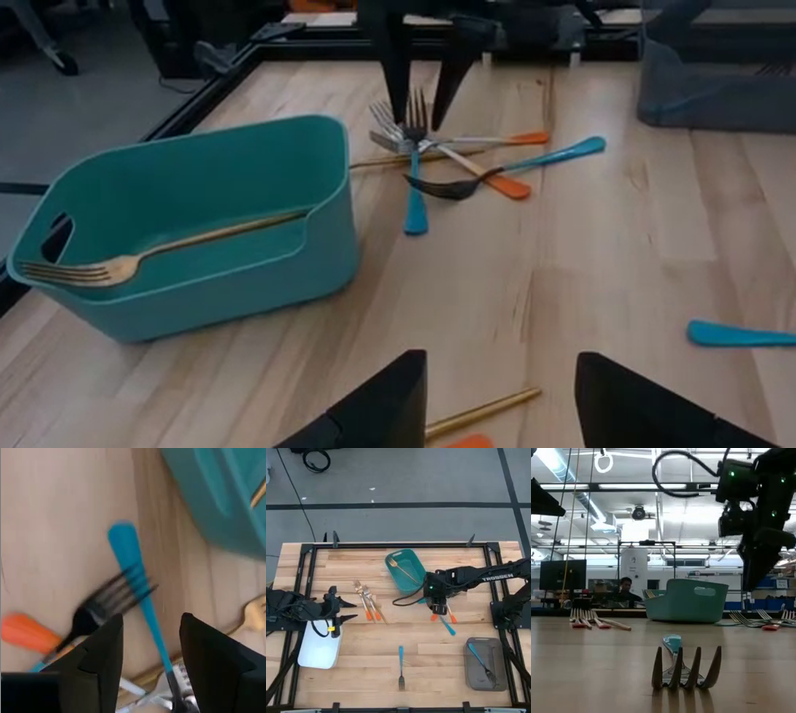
how far forward along the gripper's pointing direction is the gold fork at (159, 251) relative to the finger tips
(in cm)
about 23.9 centimetres
State whether the gold fork at (159, 251) appears left or right of the gripper.
left
